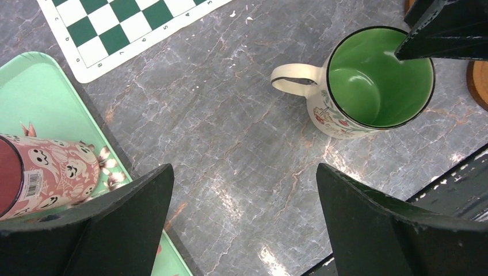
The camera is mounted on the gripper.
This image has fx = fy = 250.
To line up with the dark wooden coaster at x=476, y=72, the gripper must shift right.
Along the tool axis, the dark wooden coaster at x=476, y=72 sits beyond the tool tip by 0.19 m.
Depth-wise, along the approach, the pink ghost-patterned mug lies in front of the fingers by 0.06 m.
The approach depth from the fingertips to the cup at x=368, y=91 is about 0.17 m.
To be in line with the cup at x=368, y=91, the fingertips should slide 0.16 m right.
